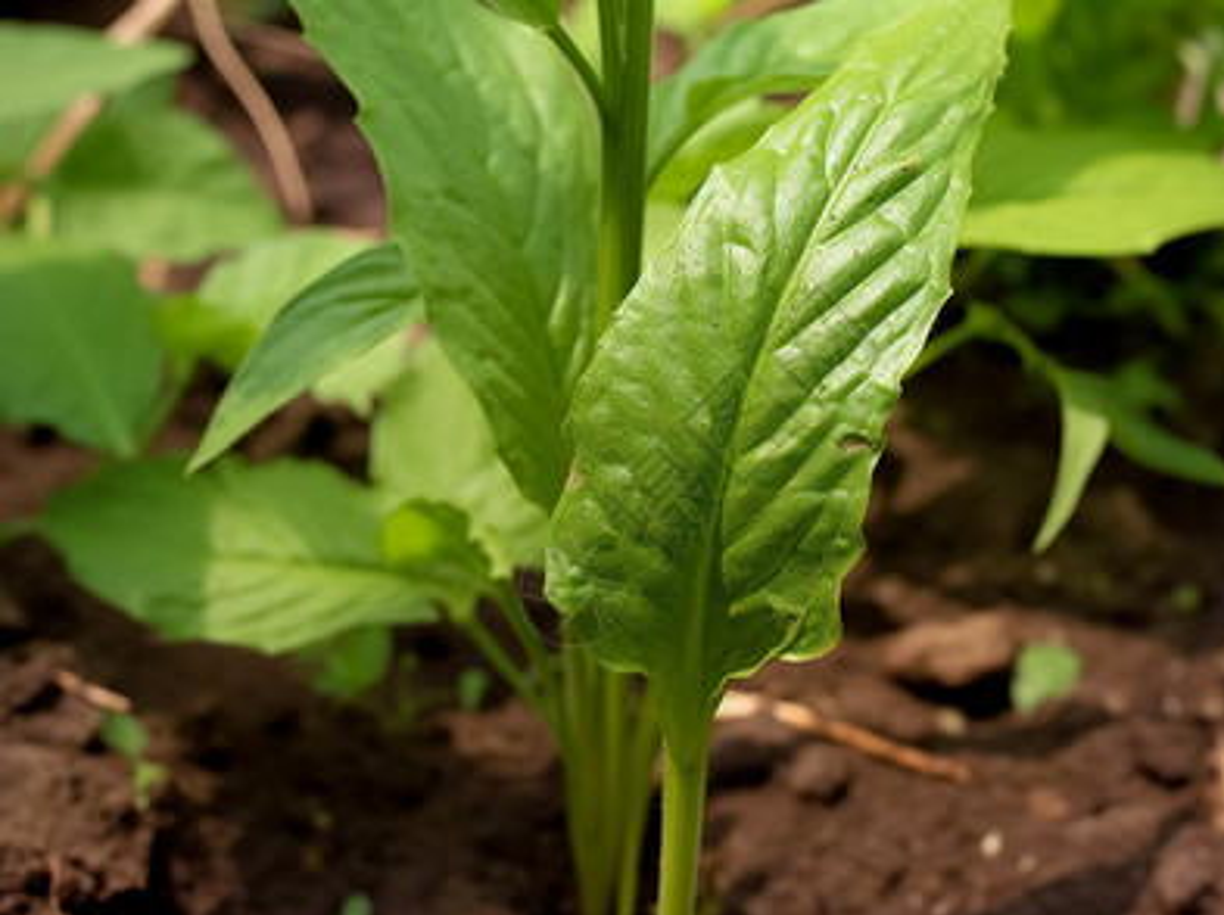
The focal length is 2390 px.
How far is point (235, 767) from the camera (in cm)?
56.6
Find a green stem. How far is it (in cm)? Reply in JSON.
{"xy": [531, 645], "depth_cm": 52.4}
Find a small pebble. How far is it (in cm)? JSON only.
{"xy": [951, 652], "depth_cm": 61.1}
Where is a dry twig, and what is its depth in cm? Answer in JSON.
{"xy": [842, 736], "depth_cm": 59.5}
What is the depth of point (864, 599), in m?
0.646
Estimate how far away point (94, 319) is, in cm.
61.9
